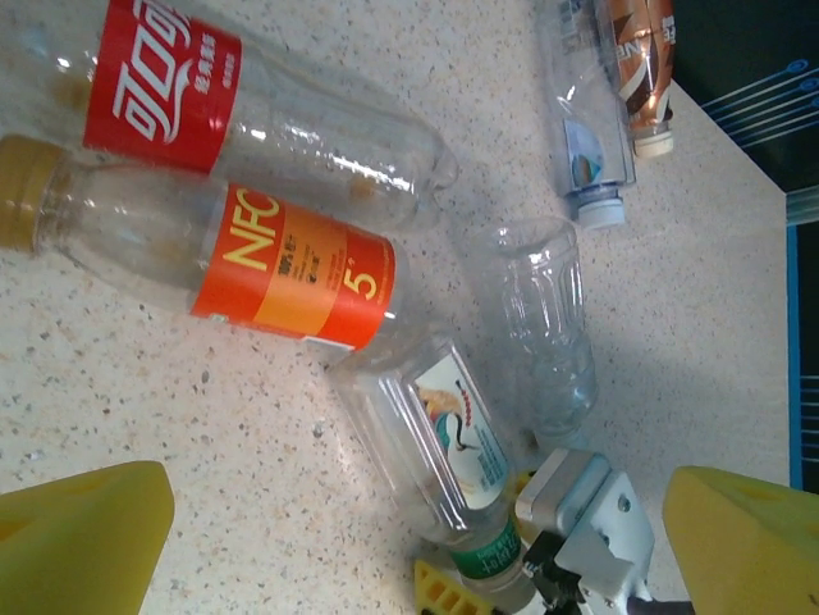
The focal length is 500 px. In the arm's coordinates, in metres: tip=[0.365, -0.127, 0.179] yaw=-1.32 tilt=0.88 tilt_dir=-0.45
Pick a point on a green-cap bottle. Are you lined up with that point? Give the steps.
Green-cap bottle: pixel (429, 442)
Spot straight below the gripper: (193, 427)
Gap right in the image: about 0.089 m
Gap up in the image: about -0.006 m
Image right, in the arm's axes = (cos(yaw), sin(yaw)) = (cos(-1.32), sin(-1.32)) = (0.248, -0.969)
Image up, in the arm's axes = (-sin(yaw), cos(yaw)) = (0.969, 0.248)
Move = gap right * image right + gap up * image up = 0.089 * (0.248, -0.969) + (-0.006) * (0.969, 0.248) = (0.016, -0.088) m
New position = tip + move = (0.365, -0.127) + (0.016, -0.088) = (0.381, -0.215) m
Length of the move = sqrt(0.016^2 + (-0.088)^2) = 0.089 m
Lined up (within 0.02 m)? 0.089 >= 0.02, so no
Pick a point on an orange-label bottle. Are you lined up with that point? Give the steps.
Orange-label bottle: pixel (288, 268)
Spot straight below the gripper: (193, 427)
Gap right in the image: about 0.017 m
Gap up in the image: about 0.065 m
Image right, in the arm's axes = (cos(yaw), sin(yaw)) = (cos(-1.32), sin(-1.32)) = (0.248, -0.969)
Image up, in the arm's axes = (-sin(yaw), cos(yaw)) = (0.969, 0.248)
Move = gap right * image right + gap up * image up = 0.017 * (0.248, -0.969) + 0.065 * (0.969, 0.248) = (0.067, 0.000) m
New position = tip + move = (0.365, -0.127) + (0.067, 0.000) = (0.432, -0.127) m
Length of the move = sqrt(0.067^2 + 0.000^2) = 0.067 m
Lined up (within 0.02 m)? 0.067 >= 0.02, so no
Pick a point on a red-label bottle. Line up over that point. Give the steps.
Red-label bottle: pixel (161, 87)
Spot straight below the gripper: (193, 427)
Gap right in the image: about -0.033 m
Gap up in the image: about 0.123 m
Image right, in the arm's axes = (cos(yaw), sin(yaw)) = (cos(-1.32), sin(-1.32)) = (0.248, -0.969)
Image up, in the arm's axes = (-sin(yaw), cos(yaw)) = (0.969, 0.248)
Move = gap right * image right + gap up * image up = -0.033 * (0.248, -0.969) + 0.123 * (0.969, 0.248) = (0.111, 0.062) m
New position = tip + move = (0.365, -0.127) + (0.111, 0.062) = (0.476, -0.065) m
Length of the move = sqrt(0.111^2 + 0.062^2) = 0.127 m
Lined up before moving (within 0.02 m)? 0.127 >= 0.02, so no
